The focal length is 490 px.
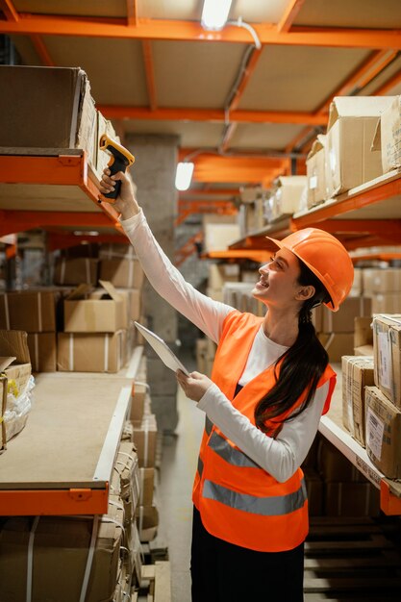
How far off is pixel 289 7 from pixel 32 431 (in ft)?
10.2

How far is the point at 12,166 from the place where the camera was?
195 cm

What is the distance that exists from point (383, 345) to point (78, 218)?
7.39 feet

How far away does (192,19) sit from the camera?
12.2 feet

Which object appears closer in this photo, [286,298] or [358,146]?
[286,298]

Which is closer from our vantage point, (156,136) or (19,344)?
(19,344)

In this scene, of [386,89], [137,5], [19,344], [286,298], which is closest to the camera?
[286,298]

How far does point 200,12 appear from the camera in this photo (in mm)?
3617

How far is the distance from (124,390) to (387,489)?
5.52 feet

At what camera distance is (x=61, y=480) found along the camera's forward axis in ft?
5.65

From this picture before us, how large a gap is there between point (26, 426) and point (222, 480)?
1.01 meters

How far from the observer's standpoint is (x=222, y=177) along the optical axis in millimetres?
8758

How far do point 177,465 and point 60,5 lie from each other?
4.58 m

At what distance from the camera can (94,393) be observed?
9.75 ft

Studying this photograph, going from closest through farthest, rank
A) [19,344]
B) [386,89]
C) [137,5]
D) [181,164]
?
[19,344], [137,5], [386,89], [181,164]

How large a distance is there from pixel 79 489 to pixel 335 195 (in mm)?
2038

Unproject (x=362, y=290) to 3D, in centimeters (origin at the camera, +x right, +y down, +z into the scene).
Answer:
(279, -17, 851)

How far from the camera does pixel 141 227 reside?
2115 mm

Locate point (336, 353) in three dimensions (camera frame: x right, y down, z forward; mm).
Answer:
(1131, 437, 4102)

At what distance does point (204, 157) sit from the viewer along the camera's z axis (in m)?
7.88

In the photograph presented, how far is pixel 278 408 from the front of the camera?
1.80 m

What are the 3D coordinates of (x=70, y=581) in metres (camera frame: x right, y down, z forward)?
(-0.49, 1.05, 1.85)

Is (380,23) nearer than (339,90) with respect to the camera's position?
Yes
